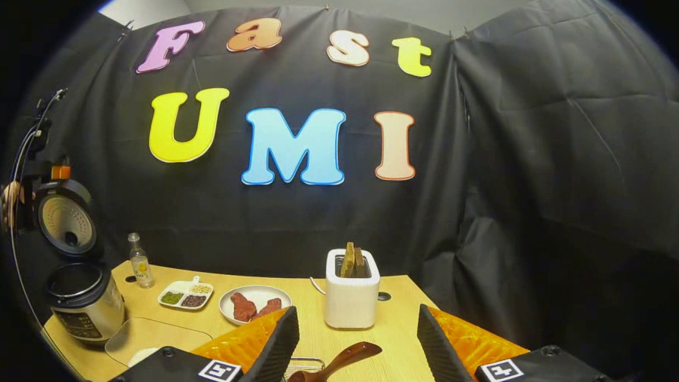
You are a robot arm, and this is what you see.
Operator: Tell me if pixel x=194, y=172 is beyond 160 cm from the camera.
Robot: No
Operator: At what distance from the camera does pixel x=352, y=293 appear? Measure in cm.
Robot: 45.5 cm
Operator: Find the depth of pixel x=206, y=182. Measure in cm.
Robot: 77.1 cm
